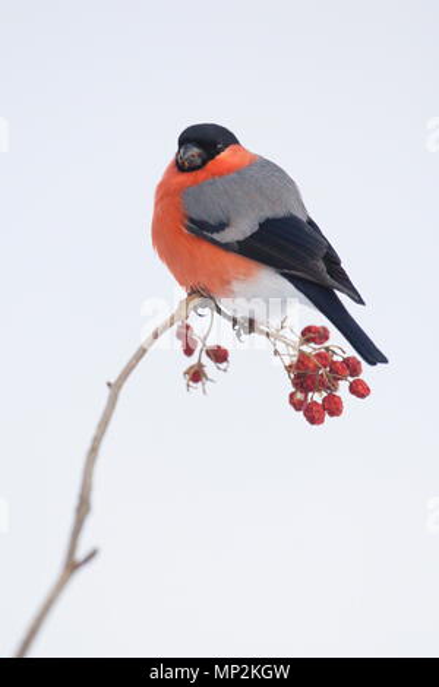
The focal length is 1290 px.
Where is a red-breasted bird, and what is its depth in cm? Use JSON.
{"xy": [246, 233], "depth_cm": 69.7}
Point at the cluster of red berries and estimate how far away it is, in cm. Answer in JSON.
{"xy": [322, 376], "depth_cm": 57.5}
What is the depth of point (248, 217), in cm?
70.4
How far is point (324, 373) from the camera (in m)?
0.57
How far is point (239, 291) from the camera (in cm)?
69.0
